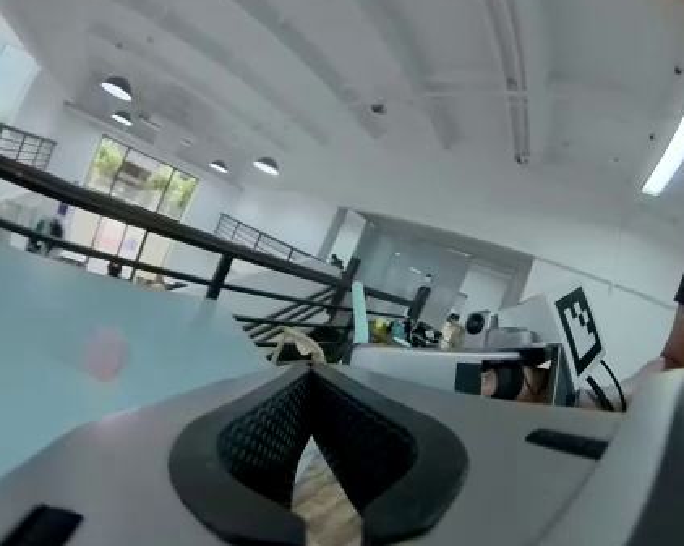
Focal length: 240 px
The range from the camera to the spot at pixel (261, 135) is 534 centimetres.
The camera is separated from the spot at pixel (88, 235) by 522 centimetres.
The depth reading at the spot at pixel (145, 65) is 293 centimetres.
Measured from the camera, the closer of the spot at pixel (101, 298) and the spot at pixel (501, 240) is the spot at pixel (101, 298).
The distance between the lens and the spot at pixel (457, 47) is 197 centimetres.
